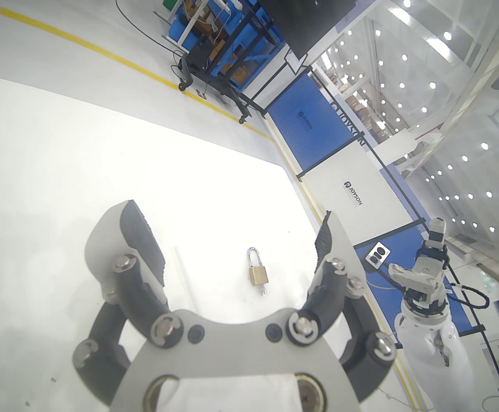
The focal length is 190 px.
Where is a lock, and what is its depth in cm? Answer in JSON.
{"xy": [259, 278], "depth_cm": 35.6}
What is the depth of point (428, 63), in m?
3.31
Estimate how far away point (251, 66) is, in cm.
275.5
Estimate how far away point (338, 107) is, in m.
2.73
